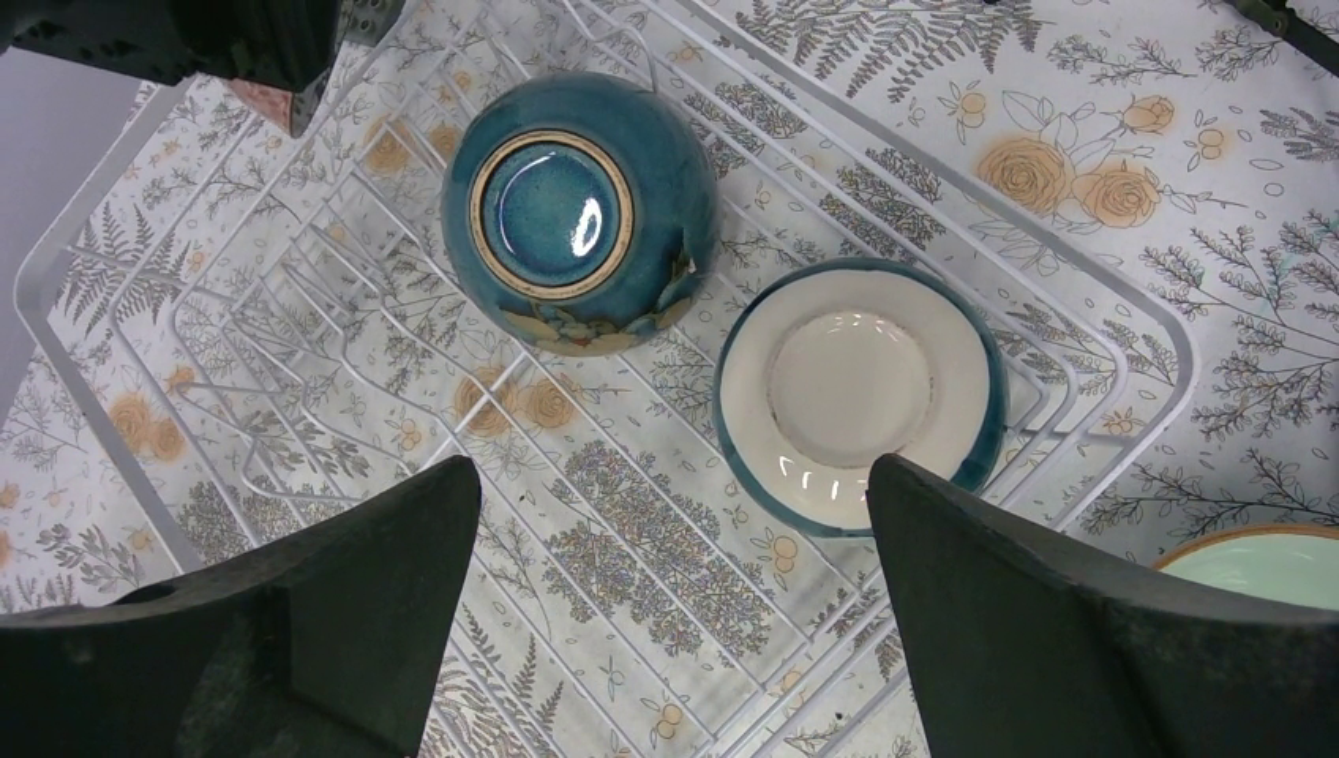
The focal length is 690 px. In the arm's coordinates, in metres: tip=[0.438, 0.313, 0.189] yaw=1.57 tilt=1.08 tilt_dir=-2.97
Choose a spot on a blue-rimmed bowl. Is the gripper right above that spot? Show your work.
Blue-rimmed bowl: pixel (862, 378)
Spot straight below the gripper: (762, 486)
Error right in the image ≈ 0.038 m
Error up in the image ≈ 0.035 m
Image right, in the arm's axes = (cos(yaw), sin(yaw)) = (cos(1.57), sin(1.57)) = (0.001, 1.000)
Image up, in the arm's axes = (-sin(yaw), cos(yaw)) = (-1.000, 0.001)
Move = error right × image right + error up × image up = 0.038 × (0.001, 1.000) + 0.035 × (-1.000, 0.001) = (-0.035, 0.038) m
Goal = tip + move = (0.438, 0.313) + (-0.035, 0.038) = (0.403, 0.351) m
Distance to move = √((-0.035)² + 0.038²) = 0.052 m
Lined up (within 0.02 m)? 0.052 ≥ 0.02, so no
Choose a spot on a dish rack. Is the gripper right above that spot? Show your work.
Dish rack: pixel (360, 379)
Spot straight below the gripper: (762, 486)
Error right in the image ≈ -0.251 m
Error up in the image ≈ 0.068 m
Image right, in the arm's axes = (cos(yaw), sin(yaw)) = (cos(1.57), sin(1.57)) = (0.001, 1.000)
Image up, in the arm's axes = (-sin(yaw), cos(yaw)) = (-1.000, 0.001)
Move = error right × image right + error up × image up = -0.251 × (0.001, 1.000) + 0.068 × (-1.000, 0.001) = (-0.068, -0.251) m
Goal = tip + move = (0.438, 0.313) + (-0.068, -0.251) = (0.370, 0.062) m
Distance to move = √((-0.068)² + (-0.251)²) = 0.260 m
Lined up (within 0.02 m)? 0.260 ≥ 0.02, so no
